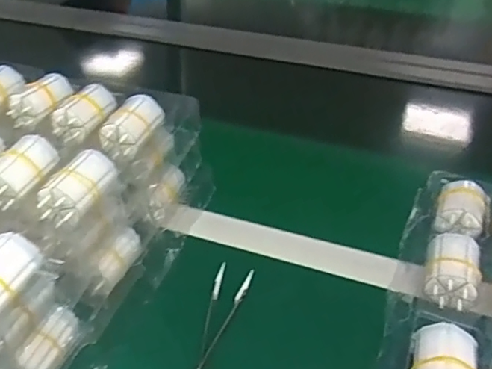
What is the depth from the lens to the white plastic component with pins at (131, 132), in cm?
45.3
